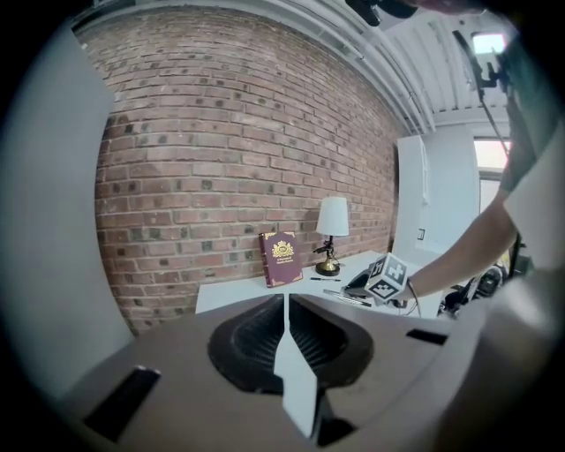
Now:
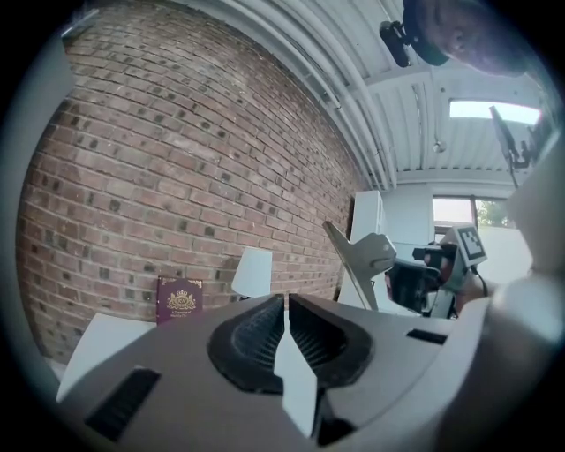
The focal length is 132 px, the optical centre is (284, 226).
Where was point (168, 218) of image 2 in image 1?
[257, 185]
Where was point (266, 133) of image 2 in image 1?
[310, 97]
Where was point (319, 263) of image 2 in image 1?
[374, 212]
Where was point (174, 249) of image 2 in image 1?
[267, 209]
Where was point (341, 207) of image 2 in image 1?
[386, 156]
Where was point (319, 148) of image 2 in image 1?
[355, 101]
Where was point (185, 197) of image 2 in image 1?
[267, 164]
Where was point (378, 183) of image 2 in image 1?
[416, 126]
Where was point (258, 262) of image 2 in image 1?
[336, 207]
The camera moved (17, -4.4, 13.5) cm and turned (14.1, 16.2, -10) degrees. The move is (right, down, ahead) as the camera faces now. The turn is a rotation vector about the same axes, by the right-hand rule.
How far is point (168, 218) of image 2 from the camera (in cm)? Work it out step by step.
Match in image 1: (257, 185)
Lens distortion: too large to triangulate
Depth ≈ 38.4 cm
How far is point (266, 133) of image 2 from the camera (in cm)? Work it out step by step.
Match in image 1: (310, 97)
Lens distortion: too large to triangulate
Depth ≈ 63.6 cm
